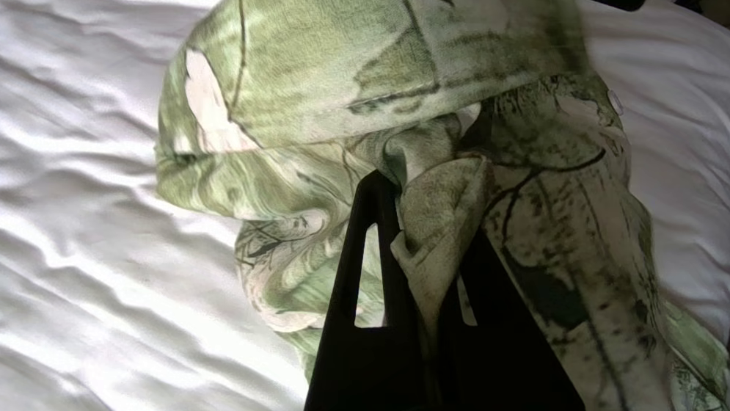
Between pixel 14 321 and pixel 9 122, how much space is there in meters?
0.167

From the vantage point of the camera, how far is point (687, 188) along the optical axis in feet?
1.369

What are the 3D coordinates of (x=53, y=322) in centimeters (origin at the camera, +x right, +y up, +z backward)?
(-21.1, -7.9, -31.6)

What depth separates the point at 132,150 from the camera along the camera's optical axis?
376 millimetres

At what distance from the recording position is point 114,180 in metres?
0.364

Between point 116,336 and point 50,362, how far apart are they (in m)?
0.042

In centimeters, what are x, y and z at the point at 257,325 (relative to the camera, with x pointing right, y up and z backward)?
(-7.5, -8.3, -32.8)

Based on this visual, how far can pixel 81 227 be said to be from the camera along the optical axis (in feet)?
1.135

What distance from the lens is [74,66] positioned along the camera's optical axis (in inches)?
15.98

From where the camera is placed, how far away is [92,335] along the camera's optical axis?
0.314 metres

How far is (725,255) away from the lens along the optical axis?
0.405 metres

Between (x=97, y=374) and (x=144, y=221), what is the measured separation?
0.109 m

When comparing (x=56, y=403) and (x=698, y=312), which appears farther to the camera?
(x=698, y=312)

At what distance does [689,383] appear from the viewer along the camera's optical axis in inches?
13.47

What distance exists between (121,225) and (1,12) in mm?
256

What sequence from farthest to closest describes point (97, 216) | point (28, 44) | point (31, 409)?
1. point (28, 44)
2. point (97, 216)
3. point (31, 409)

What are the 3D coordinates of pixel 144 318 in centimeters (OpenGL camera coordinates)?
(-15.0, -7.7, -32.0)

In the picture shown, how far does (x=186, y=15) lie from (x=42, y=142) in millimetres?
174

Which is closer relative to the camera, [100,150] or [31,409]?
[31,409]

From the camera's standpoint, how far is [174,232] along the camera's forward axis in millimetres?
349

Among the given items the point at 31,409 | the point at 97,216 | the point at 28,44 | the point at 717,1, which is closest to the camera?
the point at 31,409

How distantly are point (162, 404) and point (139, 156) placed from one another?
0.620 feet

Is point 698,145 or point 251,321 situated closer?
point 251,321
